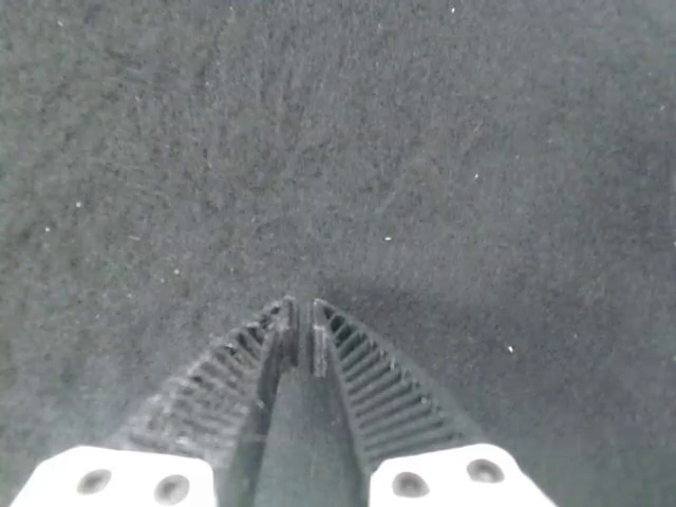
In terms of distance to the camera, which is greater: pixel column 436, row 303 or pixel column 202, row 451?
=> pixel column 436, row 303
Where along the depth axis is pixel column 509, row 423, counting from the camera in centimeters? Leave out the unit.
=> 13.3
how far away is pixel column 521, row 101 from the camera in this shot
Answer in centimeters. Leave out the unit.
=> 14.1
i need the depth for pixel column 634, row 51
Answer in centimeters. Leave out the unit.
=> 14.4
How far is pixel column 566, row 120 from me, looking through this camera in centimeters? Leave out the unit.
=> 14.2
